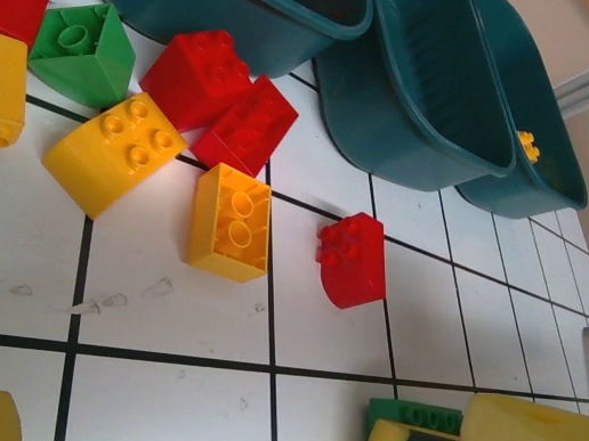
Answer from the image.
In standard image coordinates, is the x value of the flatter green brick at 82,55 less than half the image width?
yes
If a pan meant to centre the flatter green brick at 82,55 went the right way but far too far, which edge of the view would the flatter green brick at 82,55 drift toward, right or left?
right
